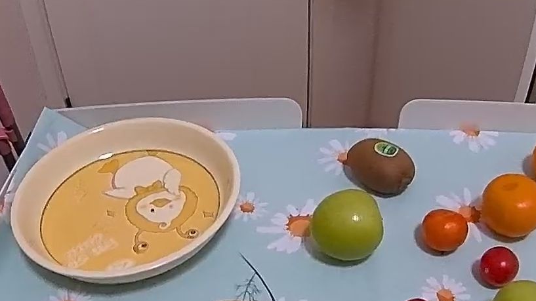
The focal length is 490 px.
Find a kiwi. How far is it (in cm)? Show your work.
Position in the image: (376, 164)
Edges: (349, 150), (410, 181)
Size in pixels = √((410 - 349)² + (181 - 150)²) = 68 px
True size ≈ 6.2 cm
Depth = focal length · true size / size in pixels = 490 · 6.2 / 68 = 44.7 cm
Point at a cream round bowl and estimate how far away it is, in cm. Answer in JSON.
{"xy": [136, 134], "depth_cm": 48.2}
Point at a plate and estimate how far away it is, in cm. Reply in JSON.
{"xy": [132, 196], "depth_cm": 43.9}
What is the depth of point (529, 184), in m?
0.369
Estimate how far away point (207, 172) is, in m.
0.454
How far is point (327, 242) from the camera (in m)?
0.360
